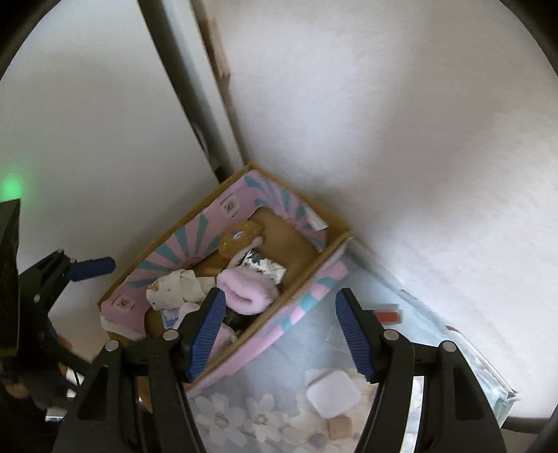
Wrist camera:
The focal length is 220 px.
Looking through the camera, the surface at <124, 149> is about 17.9 cm away.
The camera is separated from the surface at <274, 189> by 28.6 cm.
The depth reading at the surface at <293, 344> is 26.4 cm.
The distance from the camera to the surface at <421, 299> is 23.2 cm.
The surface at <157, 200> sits 25.1 cm from the camera.
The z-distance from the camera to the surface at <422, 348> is 6.6 cm.
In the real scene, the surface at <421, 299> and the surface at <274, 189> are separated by 25.3 cm, point to point.
